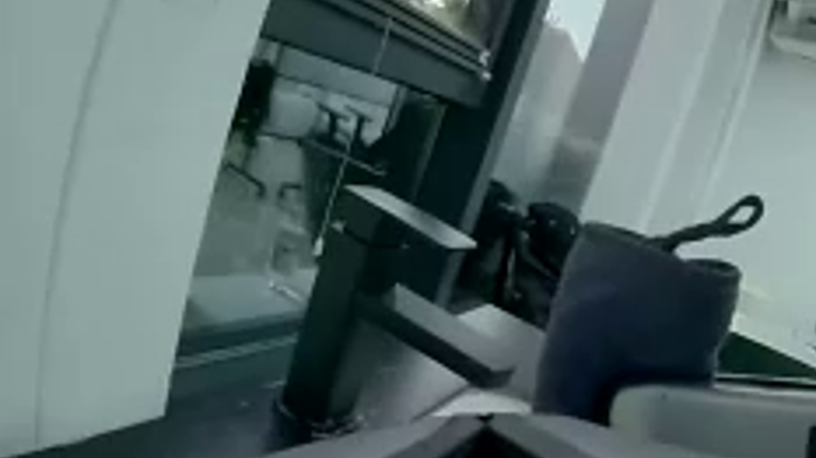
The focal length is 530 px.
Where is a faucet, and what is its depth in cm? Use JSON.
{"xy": [372, 281], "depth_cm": 35.3}
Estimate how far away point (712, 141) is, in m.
2.622
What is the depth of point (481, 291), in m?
1.644
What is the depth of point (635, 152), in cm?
181.9
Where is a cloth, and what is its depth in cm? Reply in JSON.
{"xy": [632, 316], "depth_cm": 15.6}
